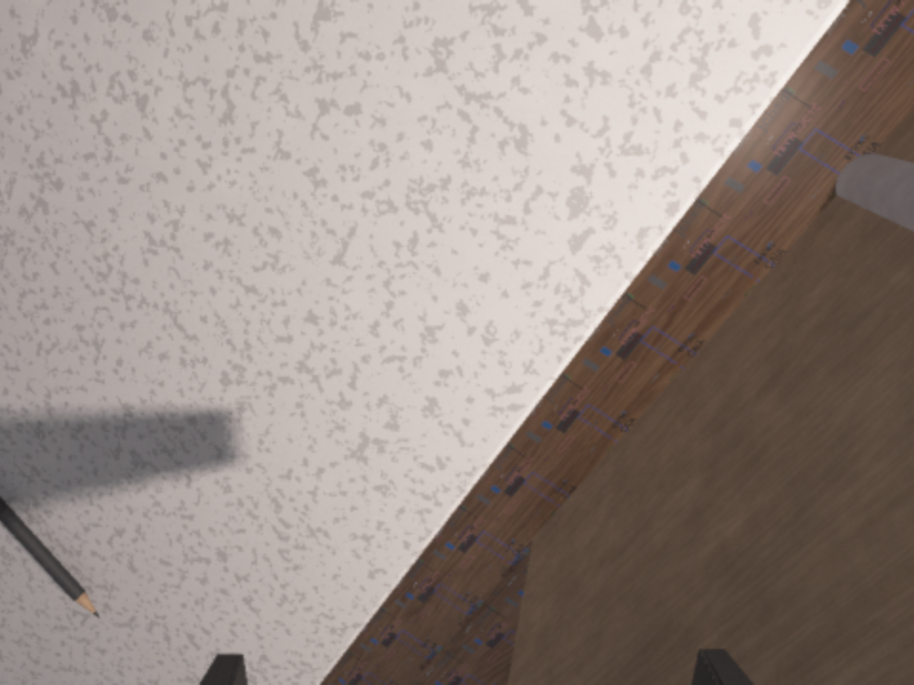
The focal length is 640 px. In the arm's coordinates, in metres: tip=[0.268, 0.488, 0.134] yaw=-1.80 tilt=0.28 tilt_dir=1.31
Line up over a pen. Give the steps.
Pen: pixel (33, 543)
Spot straight below the gripper: (536, 402)
Error right in the image ≈ -0.253 m
Error up in the image ≈ -0.111 m
Image right, in the arm's axes = (cos(yaw), sin(yaw)) = (cos(-1.80), sin(-1.80)) = (-0.227, -0.974)
Image up, in the arm's axes = (-sin(yaw), cos(yaw)) = (0.974, -0.227)
Move = error right × image right + error up × image up = -0.253 × (-0.227, -0.974) + (-0.111) × (0.974, -0.227) = (-0.051, 0.272) m
New position = tip + move = (0.268, 0.488) + (-0.051, 0.272) = (0.217, 0.760) m
Distance to move = √((-0.051)² + 0.272²) = 0.277 m
Lined up to begin with (within 0.02 m)? 0.277 ≥ 0.02, so no
